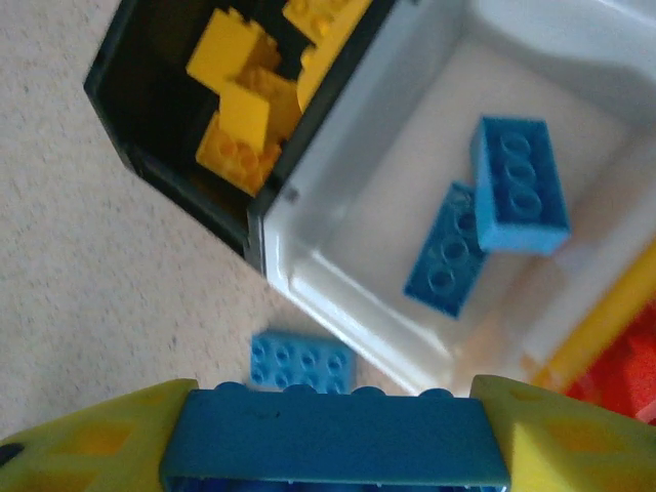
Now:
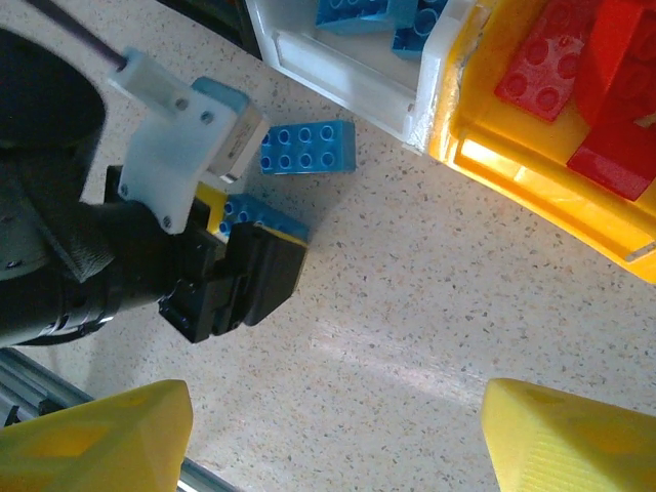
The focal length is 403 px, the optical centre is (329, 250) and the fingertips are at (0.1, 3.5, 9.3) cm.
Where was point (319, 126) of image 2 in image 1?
[324, 351]
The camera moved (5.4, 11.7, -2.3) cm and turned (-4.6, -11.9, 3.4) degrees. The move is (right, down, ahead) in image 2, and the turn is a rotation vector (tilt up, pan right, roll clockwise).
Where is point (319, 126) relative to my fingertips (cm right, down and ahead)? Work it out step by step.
In image 1: (324, 351)
Lens distortion: small
Without the rotation = (324, 351) rotated by (4.6, 11.9, -3.4) degrees = (413, 316)
Shift in y = 316 - 126 = 190 px
Pixels from centre = 316 - 250 = 66 px
Depth = (focal length · move down - pixels from centre · move ahead) / shift = (403 · 11.7 - 66 · (-2.3)) / 190 = (4715.1 - (-151.8)) / 190 = 4866.9 / 190 = 25.6 cm
Right of the camera = (x - centre x) · depth / focal length = (319 - 329) · 25.6 / 403 = -0.6 cm
Down from the camera = (y - centre y) · depth / focal length = (126 - 250) · 25.6 / 403 = -7.9 cm
Offset = (right, down, depth) - fingertips = (-0.6, -7.9, 25.6) - (0.1, 3.5, 9.3) = (-0.7, -11.4, 16.3) cm
Between the fingers? no
